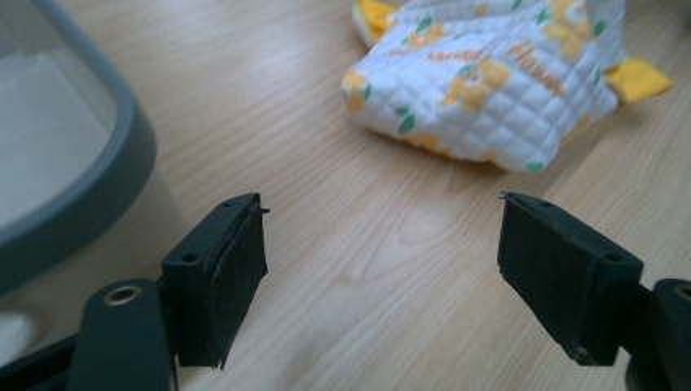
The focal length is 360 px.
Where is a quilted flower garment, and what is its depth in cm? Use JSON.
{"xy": [476, 83], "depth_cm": 17.0}
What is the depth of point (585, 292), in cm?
6.8
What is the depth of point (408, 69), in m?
0.192
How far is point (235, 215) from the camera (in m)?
0.083
